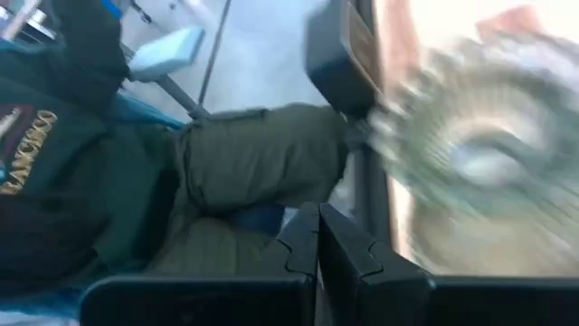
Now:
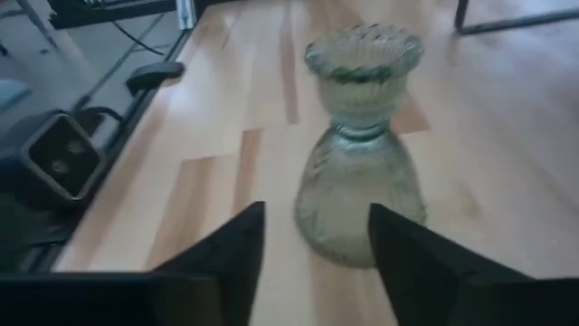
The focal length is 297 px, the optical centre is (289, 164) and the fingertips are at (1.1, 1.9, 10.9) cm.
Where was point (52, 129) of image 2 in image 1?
[352, 25]
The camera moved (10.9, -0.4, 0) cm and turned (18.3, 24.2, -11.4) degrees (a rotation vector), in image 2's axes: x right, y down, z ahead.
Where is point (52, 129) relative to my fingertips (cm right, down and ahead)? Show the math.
In image 1: (352, 25)
Lens distortion: small
Without the rotation = (352, 25) rotated by (-18.3, -24.2, 11.4) degrees = (239, 132)
Shift in x = 239 - 52 = 187 px
Pixels from centre = 239 - 289 = -50 px
Depth = (focal length * move right - pixels from centre * move ahead) / shift = (297 * 10.9 - (-50) * 0) / 187 = (3237.3 - 0) / 187 = 3237.3 / 187 = 17.3 cm
Right of the camera ~ -14.0 cm
Down from the camera ~ -2.1 cm
From the fingertips = (right, down, depth) - fingertips = (-14.0, -2.1, 17.3) - (1.1, 1.9, 10.9) = (-15.1, -4.0, 6.4) cm
Between the fingers? no
